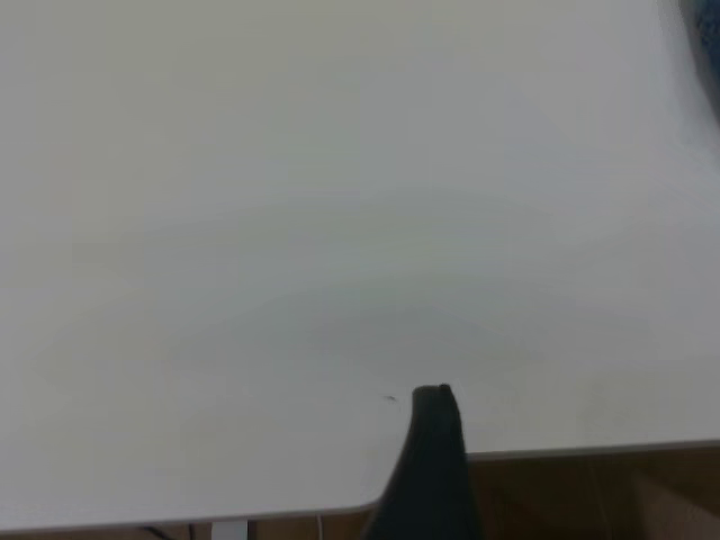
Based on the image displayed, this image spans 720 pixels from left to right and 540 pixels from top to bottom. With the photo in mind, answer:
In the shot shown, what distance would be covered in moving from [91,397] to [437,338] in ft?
0.678

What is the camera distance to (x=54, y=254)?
463 mm

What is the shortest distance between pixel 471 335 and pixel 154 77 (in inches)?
12.64

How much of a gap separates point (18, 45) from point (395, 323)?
15.64 inches

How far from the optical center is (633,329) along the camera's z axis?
1.353ft

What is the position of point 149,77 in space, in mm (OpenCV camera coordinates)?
(-169, -156, 538)

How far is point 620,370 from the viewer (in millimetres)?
399

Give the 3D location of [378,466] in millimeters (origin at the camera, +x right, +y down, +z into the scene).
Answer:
(6, 103, 377)

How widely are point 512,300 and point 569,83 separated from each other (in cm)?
19.3

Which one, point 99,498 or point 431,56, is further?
point 431,56

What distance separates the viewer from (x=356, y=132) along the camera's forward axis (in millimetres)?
503

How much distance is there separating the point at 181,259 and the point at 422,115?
202 millimetres

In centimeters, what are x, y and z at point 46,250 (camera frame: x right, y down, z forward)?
(-21.5, -1.9, 46.5)

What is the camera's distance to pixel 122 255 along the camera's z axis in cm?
45.9

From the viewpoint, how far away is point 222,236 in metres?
0.463

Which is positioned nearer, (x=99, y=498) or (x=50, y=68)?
(x=99, y=498)

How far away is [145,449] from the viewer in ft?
1.275

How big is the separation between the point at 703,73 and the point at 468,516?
0.523m

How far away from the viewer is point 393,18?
0.559 metres

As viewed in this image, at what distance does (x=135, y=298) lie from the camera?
442 millimetres
